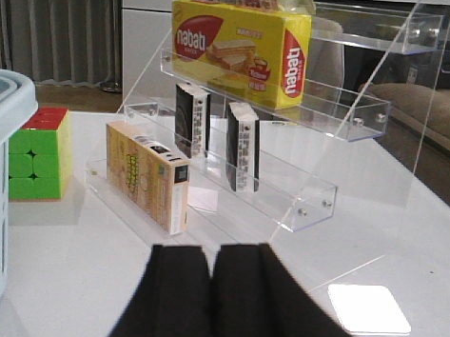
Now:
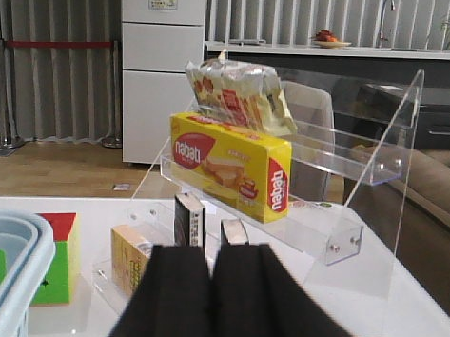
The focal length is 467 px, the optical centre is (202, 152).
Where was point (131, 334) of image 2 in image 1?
on the gripper
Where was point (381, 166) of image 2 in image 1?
[416, 31]
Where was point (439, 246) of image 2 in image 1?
[447, 179]
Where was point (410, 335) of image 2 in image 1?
[426, 240]
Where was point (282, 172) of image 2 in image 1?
[299, 50]
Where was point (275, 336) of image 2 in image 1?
on the gripper
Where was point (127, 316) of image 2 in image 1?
on the gripper
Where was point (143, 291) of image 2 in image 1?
on the gripper
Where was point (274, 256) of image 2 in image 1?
on the gripper
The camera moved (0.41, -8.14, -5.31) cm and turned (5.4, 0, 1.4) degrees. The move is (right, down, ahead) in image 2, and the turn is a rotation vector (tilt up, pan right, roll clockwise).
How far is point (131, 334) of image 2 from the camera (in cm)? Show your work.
In image 1: it moves with the camera, so can't triangulate
Estimated depth: about 8.0 cm
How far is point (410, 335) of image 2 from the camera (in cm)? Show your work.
In image 1: (426, 240)
Lens distortion: small
Corrected for the turn = (426, 240) rotated by (-5.4, 0, -1.4) degrees = (434, 281)
Shift in y = 281 - 335 = -54 px
Pixels from centre = 281 - 152 = 129 px
Depth = (focal length * move down - pixels from centre * move ahead) / shift = (467 * (-8.14) - 129 * (-5.31)) / (-54) = (-3801.38 - (-684.99)) / (-54) = -3116.39 / (-54) = 57.7 cm
